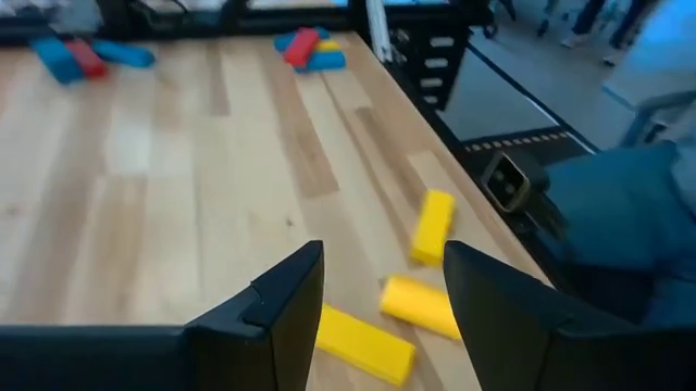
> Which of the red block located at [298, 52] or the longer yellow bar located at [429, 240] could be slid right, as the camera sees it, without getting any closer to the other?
the longer yellow bar
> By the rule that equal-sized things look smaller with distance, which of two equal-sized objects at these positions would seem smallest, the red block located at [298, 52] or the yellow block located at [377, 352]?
the red block
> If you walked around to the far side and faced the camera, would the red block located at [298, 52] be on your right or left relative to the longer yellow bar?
right
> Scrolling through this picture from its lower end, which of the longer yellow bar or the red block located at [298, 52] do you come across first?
the longer yellow bar
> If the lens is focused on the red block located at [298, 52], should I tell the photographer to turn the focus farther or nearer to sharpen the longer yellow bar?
nearer
